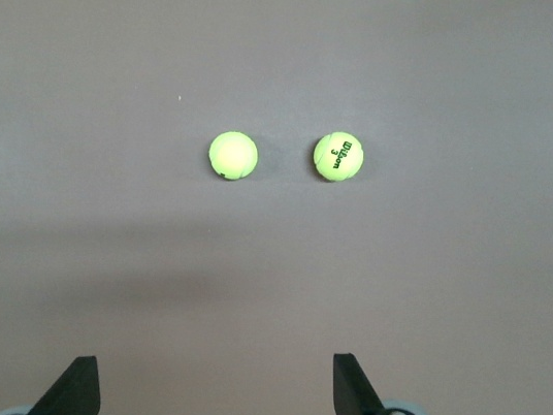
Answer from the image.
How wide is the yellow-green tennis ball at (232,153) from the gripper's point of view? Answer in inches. Approximately 2.6 inches.
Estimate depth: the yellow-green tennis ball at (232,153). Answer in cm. Approximately 53.4 centimetres.
